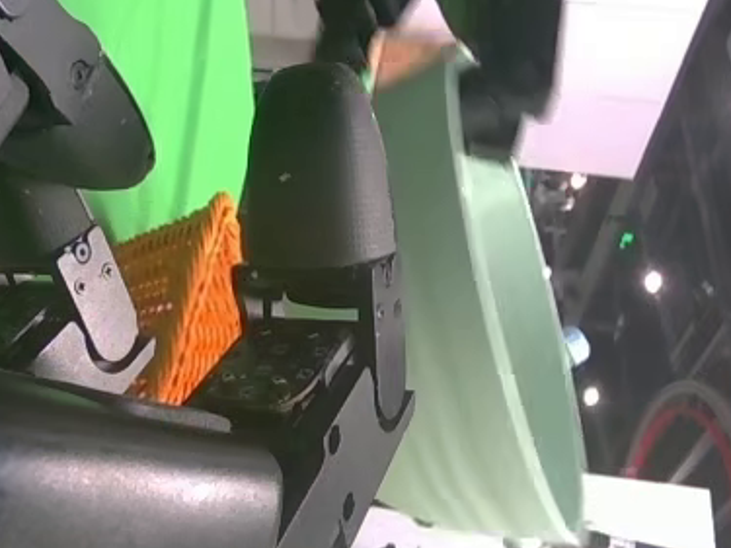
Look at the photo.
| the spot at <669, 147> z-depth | 204.3 in. |
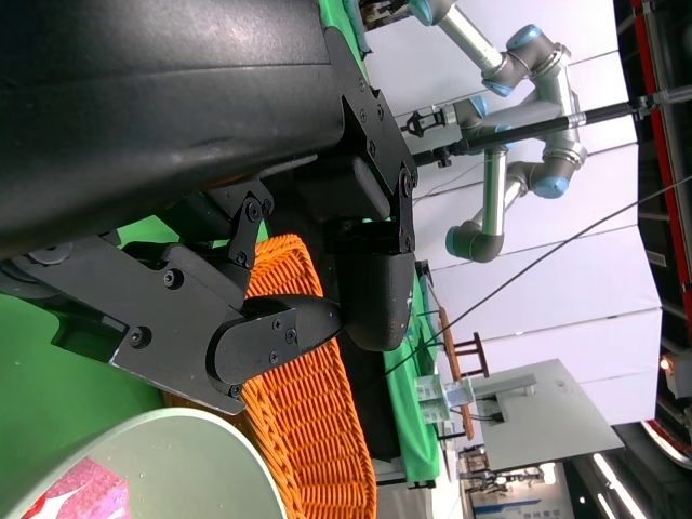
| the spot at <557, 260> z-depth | 74.8 in. |
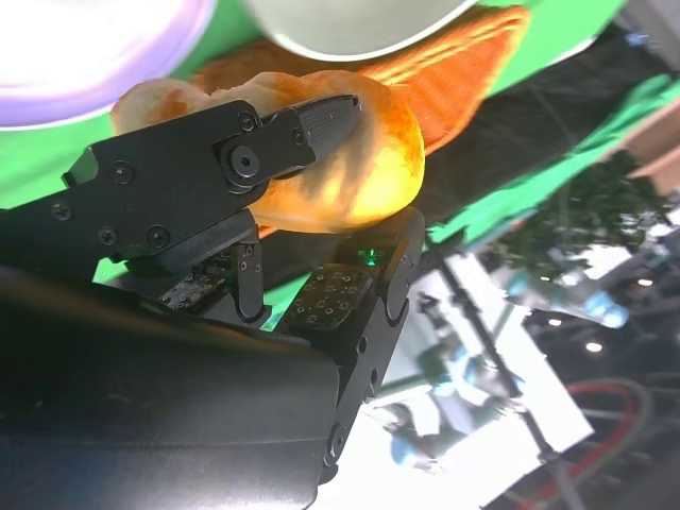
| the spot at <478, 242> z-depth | 67.5 in. |
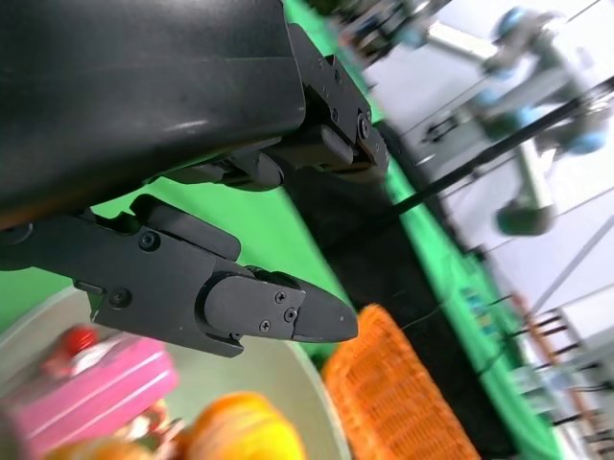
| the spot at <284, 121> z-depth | 3.7 in. |
